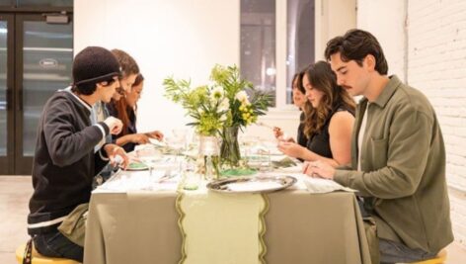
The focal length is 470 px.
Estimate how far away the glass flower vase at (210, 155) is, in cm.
185.8
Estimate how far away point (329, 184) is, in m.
1.561
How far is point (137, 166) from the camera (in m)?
2.061
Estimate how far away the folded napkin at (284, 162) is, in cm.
224.2
